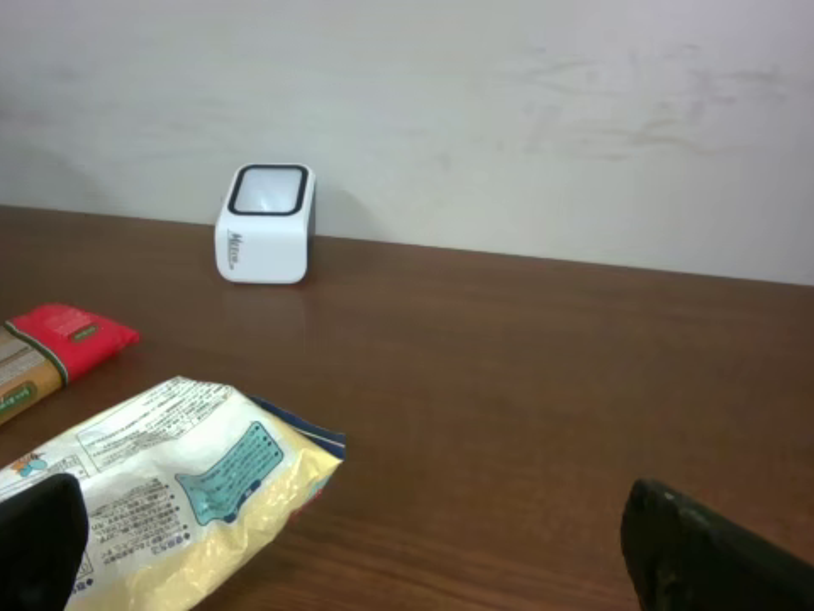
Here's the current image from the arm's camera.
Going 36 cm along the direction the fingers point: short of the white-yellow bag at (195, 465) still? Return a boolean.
False
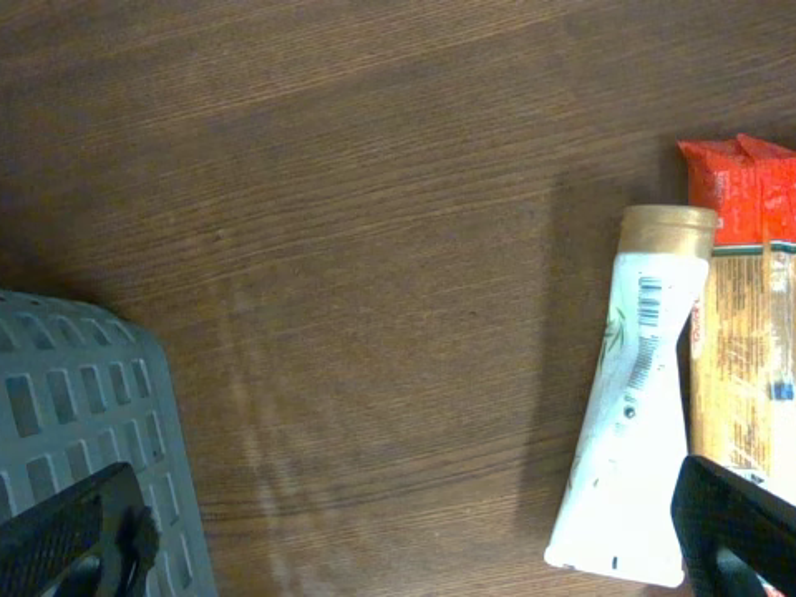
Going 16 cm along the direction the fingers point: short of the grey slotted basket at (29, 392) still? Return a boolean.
False
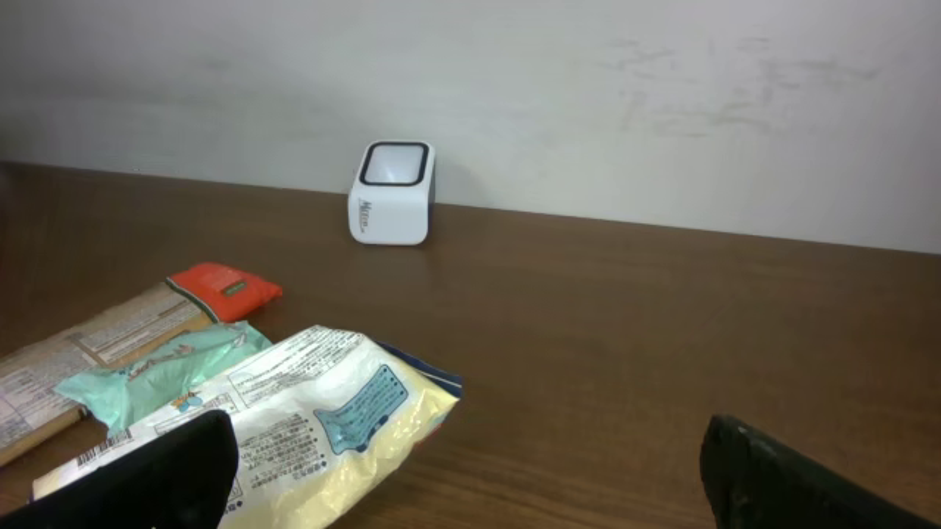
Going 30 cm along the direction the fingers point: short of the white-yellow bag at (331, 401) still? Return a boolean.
False
